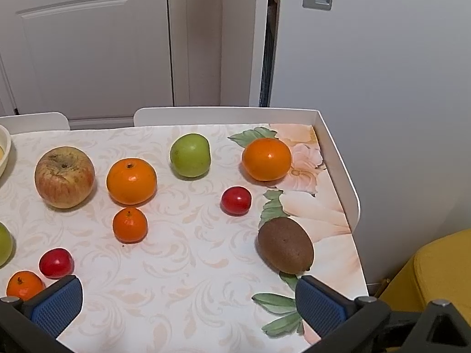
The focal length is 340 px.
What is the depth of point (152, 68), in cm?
134.9
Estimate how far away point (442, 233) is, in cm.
83.2
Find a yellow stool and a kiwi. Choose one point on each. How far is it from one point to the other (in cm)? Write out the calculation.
Yellow stool: at (465, 268), depth ≈ 66.7 cm
Kiwi: at (285, 245), depth ≈ 31.8 cm
Gap in the image plane ≈ 66.1 cm
Depth gap = 66.7 - 31.8 = 34.9 cm
Total distance = sqrt(gap in the image plane^2 + depth gap^2) = sqrt(66.1^2 + 34.9^2) = 74.7 cm
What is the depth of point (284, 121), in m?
0.493
